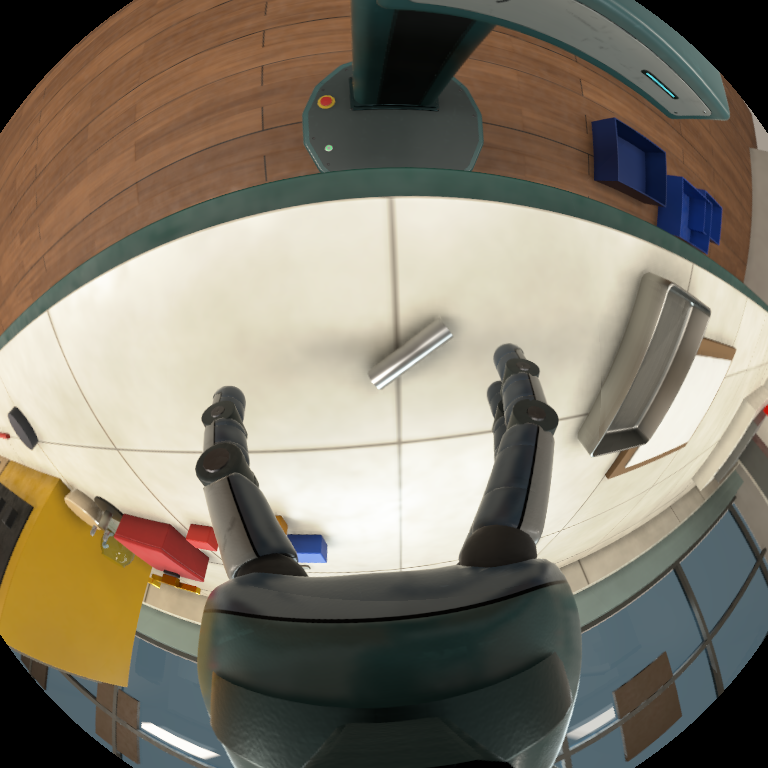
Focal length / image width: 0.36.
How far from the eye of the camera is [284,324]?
17.0cm

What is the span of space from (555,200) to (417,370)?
0.21 m

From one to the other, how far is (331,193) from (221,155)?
103.4 cm

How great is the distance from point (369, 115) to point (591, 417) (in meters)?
0.86

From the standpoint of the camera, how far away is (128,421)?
0.663 ft

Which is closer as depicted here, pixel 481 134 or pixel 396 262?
pixel 396 262

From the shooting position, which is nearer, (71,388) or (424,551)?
(71,388)

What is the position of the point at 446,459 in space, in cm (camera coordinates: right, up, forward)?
(6.1, -7.3, 25.7)

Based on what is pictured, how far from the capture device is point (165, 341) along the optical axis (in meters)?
0.16

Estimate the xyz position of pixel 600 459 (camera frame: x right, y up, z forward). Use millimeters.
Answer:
(316, -110, 306)

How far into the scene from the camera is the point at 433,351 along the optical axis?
0.572ft

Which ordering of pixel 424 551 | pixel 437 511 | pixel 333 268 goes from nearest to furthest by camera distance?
pixel 333 268
pixel 437 511
pixel 424 551

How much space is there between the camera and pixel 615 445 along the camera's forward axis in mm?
248

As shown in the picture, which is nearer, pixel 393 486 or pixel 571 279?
pixel 571 279

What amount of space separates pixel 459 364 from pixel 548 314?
0.08 meters

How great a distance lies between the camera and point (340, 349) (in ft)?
0.60

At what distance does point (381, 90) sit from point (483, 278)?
2.209 ft

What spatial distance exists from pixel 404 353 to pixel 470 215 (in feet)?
0.32

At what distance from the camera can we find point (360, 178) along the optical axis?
0.17 m

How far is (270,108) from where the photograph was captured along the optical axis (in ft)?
1.91

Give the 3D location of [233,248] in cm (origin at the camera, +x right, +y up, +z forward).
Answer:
(-9.2, 8.3, 13.8)

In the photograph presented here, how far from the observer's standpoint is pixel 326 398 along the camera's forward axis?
20.5 centimetres

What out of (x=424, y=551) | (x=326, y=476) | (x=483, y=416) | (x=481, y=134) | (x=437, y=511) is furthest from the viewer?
(x=481, y=134)
